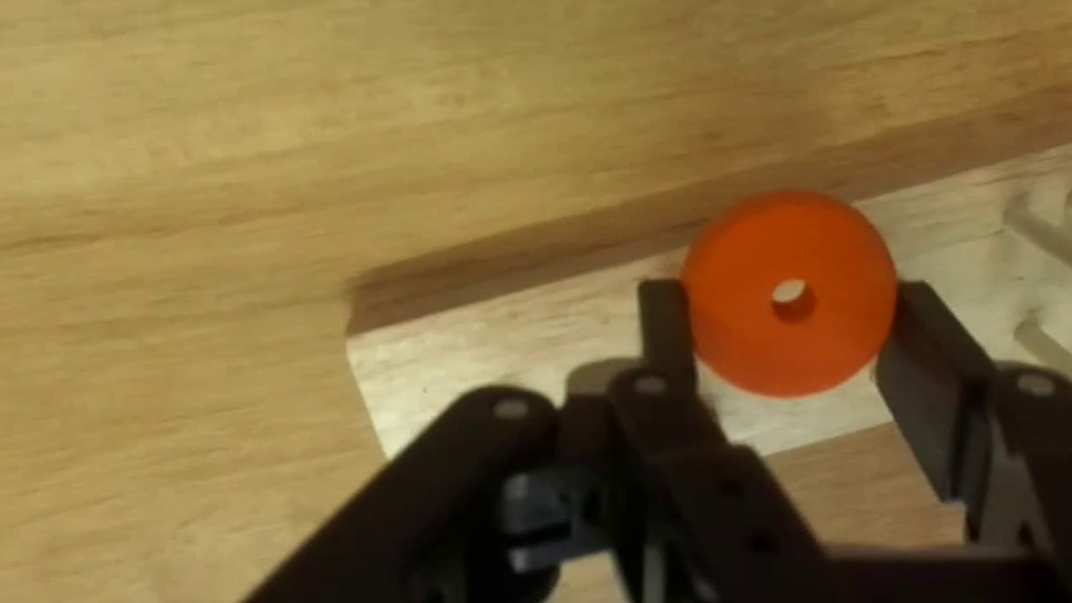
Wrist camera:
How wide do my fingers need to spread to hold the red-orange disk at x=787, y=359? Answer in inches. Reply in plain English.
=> 1.4in or so.
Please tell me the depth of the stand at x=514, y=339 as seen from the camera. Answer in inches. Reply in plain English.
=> That's 7.6in.
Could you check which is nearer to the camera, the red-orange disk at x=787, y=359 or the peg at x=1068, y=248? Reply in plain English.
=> That would be the red-orange disk.
